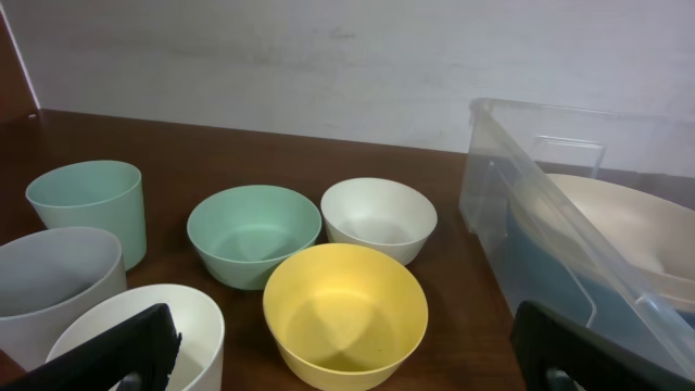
**Turn this picture through a full turn: is the white cup seen at (61, 264) then on the right or left of it?**
left

**Would the mint cup seen at (85, 194) have a bigger row number than the white cup seen at (61, 264) in an image array where row 0 is the top?**
no

**Are both of these false from the camera's view: 'the white cup seen at (61, 264) is right of the gripper' and 'the gripper is left of the white cup seen at (61, 264)'?**
yes

